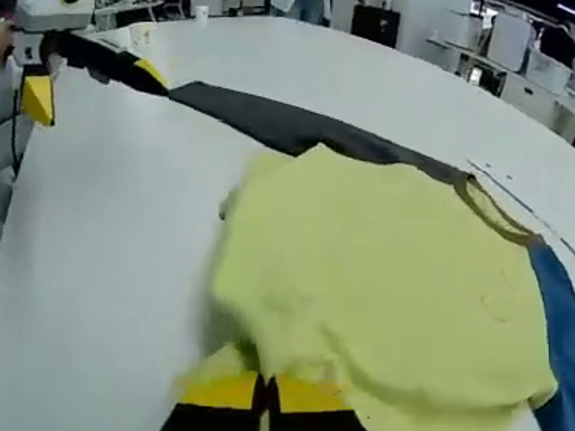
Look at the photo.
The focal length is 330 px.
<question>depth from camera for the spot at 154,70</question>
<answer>27.0cm.</answer>
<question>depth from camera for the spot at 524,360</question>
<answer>17.6cm.</answer>
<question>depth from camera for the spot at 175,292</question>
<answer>21.0cm.</answer>
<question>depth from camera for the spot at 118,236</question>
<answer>24.1cm.</answer>
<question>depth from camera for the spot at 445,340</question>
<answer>19.3cm.</answer>
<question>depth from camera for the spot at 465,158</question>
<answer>42.8cm.</answer>
